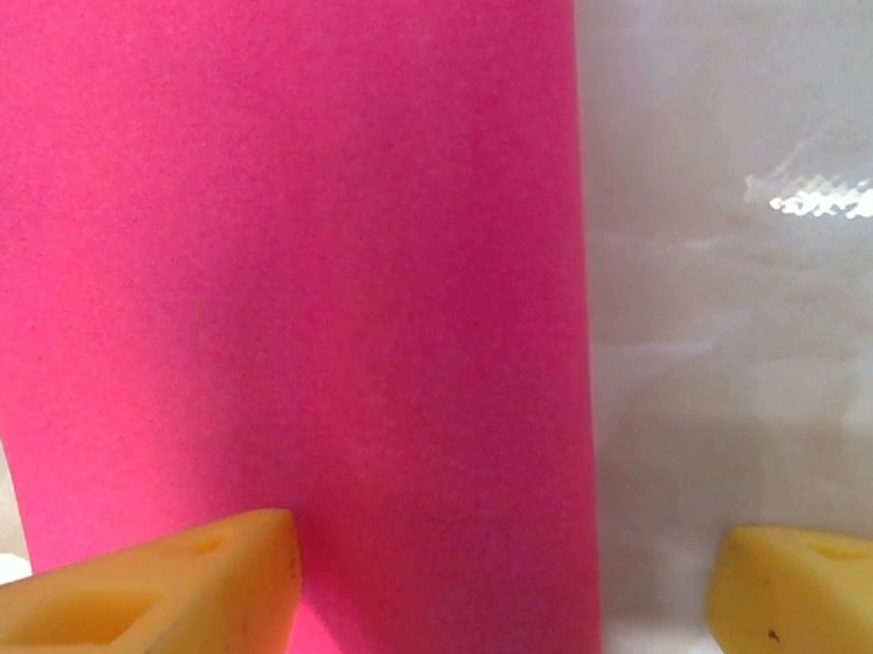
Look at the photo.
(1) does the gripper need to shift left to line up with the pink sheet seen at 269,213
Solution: yes
